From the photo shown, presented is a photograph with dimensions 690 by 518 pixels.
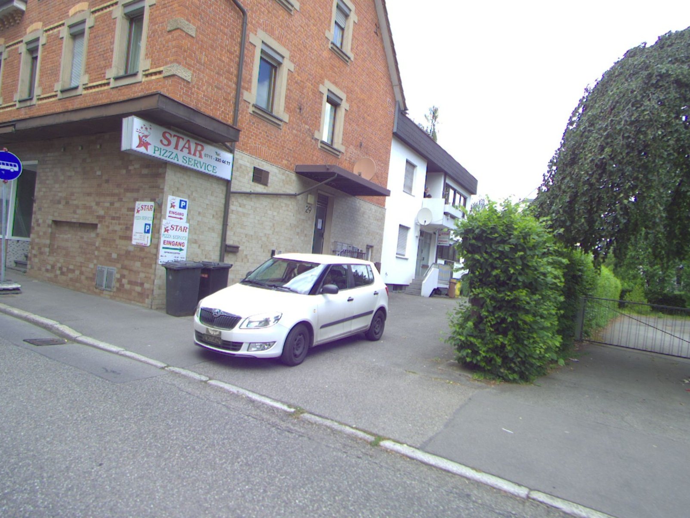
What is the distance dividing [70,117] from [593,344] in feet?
44.8

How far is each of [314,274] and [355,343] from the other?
141 centimetres

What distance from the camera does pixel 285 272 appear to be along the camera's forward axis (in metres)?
7.71

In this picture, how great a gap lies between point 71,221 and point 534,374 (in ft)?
35.9

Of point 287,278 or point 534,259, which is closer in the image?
point 534,259

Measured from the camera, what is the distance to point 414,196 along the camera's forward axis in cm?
2031

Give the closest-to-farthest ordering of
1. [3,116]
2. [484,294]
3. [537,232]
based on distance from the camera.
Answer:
1. [537,232]
2. [484,294]
3. [3,116]

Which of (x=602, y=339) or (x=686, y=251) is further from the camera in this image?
(x=602, y=339)

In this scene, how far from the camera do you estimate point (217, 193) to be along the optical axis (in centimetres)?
1010

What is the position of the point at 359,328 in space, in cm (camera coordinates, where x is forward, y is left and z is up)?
(731, -25, -115)

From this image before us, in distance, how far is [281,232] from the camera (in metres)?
12.1

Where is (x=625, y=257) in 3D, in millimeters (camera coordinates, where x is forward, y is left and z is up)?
(10138, -6779, 36)

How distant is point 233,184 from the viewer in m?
10.5

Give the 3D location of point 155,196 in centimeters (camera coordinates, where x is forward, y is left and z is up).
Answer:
(904, 397, 126)

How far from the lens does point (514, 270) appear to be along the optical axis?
5875mm

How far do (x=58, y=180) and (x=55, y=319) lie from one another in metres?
5.48

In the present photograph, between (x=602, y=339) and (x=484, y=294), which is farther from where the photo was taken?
(x=602, y=339)

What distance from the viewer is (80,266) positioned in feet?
34.3

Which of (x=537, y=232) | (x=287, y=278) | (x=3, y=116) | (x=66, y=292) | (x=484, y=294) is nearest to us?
(x=537, y=232)

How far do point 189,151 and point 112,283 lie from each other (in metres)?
3.35

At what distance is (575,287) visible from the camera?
392 inches

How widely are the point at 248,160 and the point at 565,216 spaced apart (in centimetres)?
741

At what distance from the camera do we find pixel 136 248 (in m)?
9.28
